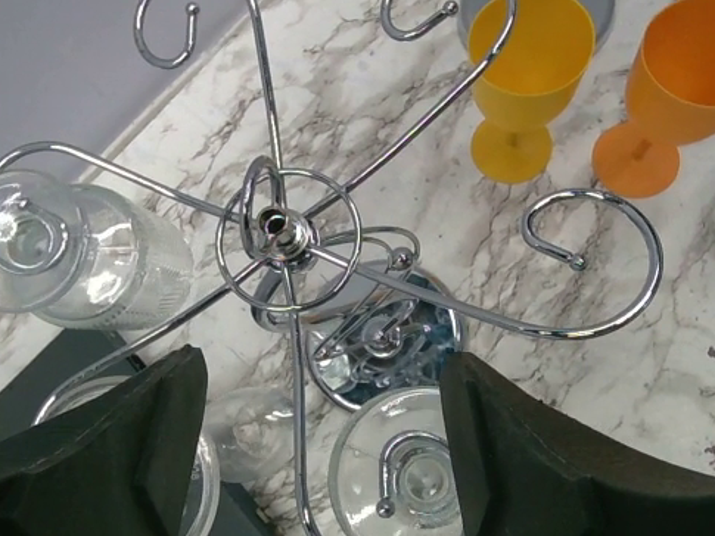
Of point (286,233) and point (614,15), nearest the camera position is point (286,233).
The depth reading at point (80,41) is 21 inches.
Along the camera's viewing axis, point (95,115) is 24 inches out.
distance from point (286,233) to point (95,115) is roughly 19 inches
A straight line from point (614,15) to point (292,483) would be 21 inches long.
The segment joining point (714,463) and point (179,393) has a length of 19 inches.
